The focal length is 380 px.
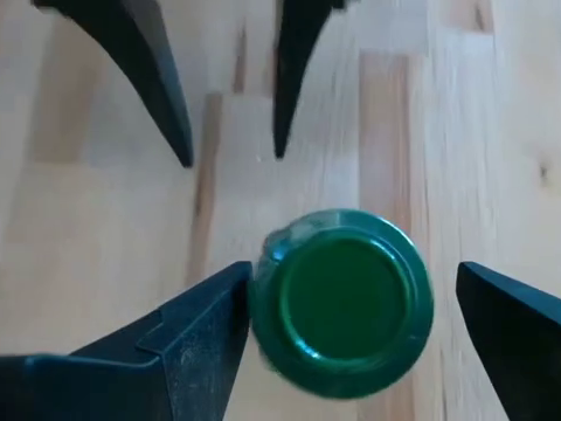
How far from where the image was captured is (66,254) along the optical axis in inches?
7.87

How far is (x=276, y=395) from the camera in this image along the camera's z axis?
0.184 m

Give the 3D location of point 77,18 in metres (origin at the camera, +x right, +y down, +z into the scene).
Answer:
(-0.067, -0.064, 0.133)

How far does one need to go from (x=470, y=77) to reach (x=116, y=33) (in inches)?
7.56

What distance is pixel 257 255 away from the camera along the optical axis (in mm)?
198

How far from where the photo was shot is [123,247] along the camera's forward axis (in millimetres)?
200

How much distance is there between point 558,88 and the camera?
0.717 feet

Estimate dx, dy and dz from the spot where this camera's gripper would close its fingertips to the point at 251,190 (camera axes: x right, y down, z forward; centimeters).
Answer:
(-3.7, -3.0, 9.9)

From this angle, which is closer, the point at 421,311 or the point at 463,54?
the point at 421,311

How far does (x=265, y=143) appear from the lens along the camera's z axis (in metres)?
0.212

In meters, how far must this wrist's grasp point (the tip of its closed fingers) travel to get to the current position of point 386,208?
0.104

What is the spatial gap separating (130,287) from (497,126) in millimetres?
222

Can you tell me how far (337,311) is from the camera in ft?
0.281

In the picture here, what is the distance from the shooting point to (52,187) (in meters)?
0.208

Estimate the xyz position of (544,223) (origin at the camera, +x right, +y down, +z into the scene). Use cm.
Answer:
(15.0, 0.8, 20.0)

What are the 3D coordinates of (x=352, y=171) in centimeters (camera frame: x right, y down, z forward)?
(4.0, -2.2, 20.8)

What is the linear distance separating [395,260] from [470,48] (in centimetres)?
20.0

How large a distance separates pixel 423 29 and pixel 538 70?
0.252ft

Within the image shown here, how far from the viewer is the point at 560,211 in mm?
201

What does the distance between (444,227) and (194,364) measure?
6.63 inches

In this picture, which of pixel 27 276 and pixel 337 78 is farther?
pixel 337 78

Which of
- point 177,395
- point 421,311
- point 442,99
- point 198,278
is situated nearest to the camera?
point 177,395

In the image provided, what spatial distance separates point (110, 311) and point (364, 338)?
150 mm

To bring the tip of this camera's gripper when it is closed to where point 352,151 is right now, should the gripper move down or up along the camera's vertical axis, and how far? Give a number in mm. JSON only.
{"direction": "up", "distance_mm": 52}

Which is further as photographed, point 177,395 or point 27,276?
point 27,276

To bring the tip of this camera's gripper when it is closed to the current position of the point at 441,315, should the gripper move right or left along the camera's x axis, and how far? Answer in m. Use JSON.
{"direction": "right", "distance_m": 0.062}

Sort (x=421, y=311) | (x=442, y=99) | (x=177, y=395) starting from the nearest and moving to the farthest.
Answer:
1. (x=177, y=395)
2. (x=421, y=311)
3. (x=442, y=99)
